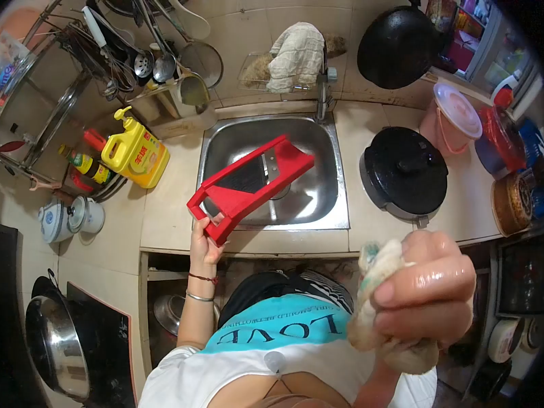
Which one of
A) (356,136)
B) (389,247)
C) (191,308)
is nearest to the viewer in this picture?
(389,247)

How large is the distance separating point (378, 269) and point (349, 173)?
0.498 meters

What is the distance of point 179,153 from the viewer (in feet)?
2.028

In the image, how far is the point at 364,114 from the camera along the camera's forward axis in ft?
1.921

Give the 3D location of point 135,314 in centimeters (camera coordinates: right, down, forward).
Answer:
(-41.9, 34.7, 47.7)

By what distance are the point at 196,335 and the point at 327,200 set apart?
1.722 ft

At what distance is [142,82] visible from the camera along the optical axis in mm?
394

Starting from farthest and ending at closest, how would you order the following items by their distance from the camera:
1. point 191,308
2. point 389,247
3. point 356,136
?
point 356,136 > point 191,308 > point 389,247

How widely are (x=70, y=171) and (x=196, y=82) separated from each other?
1.907 feet

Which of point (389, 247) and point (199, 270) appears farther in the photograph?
point (199, 270)

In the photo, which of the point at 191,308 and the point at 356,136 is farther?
the point at 356,136

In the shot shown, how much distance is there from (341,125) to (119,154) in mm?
630

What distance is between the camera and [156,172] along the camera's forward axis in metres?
0.568

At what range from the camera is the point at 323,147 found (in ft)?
2.226

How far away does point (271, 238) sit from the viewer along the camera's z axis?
1.695 feet

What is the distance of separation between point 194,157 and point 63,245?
0.747 m

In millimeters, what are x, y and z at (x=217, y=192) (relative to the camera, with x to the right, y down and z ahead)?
(-110, -23, 413)

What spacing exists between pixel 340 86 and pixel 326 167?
0.276 m

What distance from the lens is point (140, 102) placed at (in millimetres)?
492

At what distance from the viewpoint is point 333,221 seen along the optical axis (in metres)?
0.507

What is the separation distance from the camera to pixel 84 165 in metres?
0.457

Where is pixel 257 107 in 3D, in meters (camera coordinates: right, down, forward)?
(-0.042, -0.312, 0.621)
